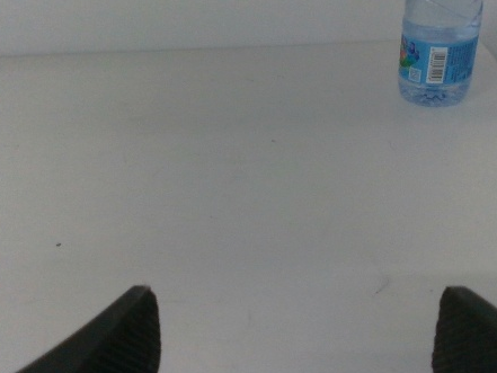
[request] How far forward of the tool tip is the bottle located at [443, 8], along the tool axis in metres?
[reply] About 0.348 metres
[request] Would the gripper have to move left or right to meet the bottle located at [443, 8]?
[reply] Right
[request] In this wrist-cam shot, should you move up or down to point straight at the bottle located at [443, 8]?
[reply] Up
